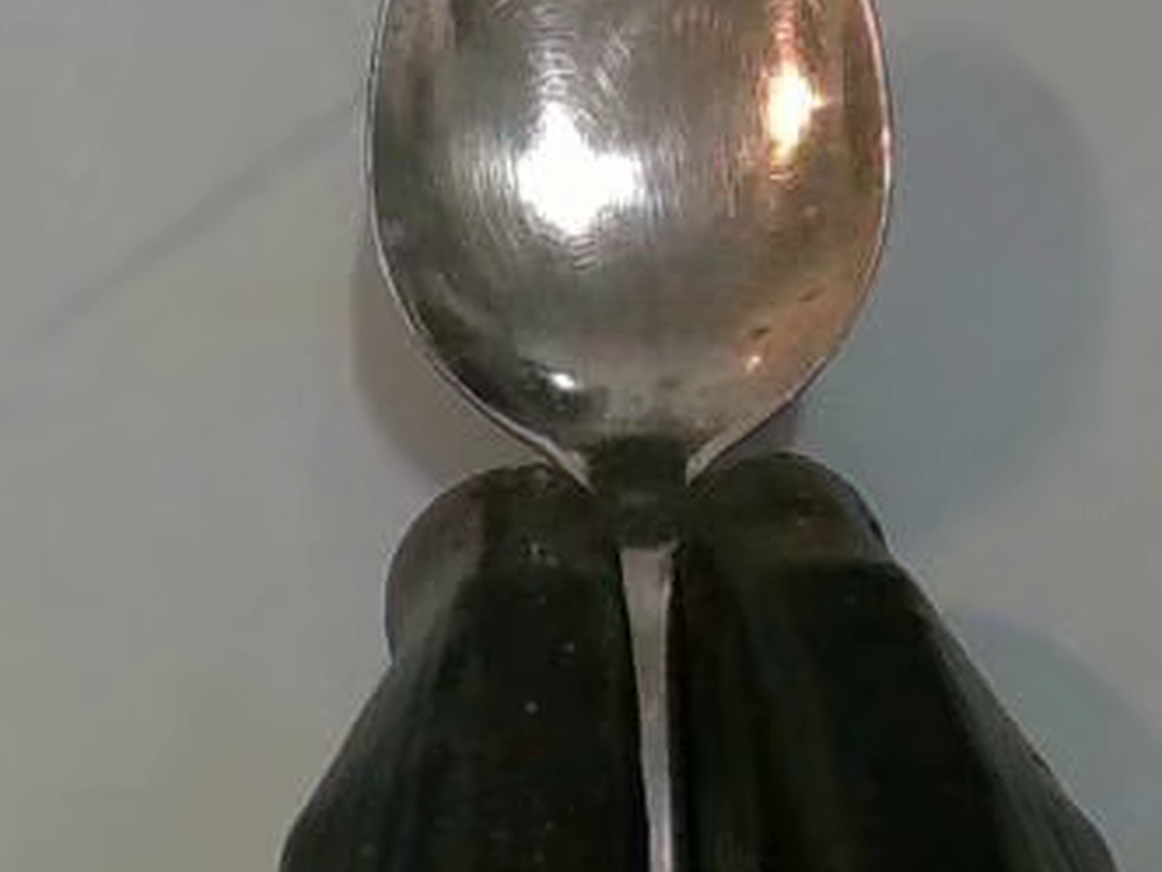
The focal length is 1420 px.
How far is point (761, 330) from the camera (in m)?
0.106
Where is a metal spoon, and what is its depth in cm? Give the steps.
Position in the image: (628, 61)
Edges: (404, 309), (845, 329)
Apparent size = sqrt((845 - 404)**2 + (329 - 309)**2) = 441 px
Actual size ~ 3.4 cm
Depth = focal length * actual size / apparent size = 1420 * 3.4 / 441 = 10.9 cm
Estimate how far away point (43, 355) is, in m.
0.135
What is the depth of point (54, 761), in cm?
11.3
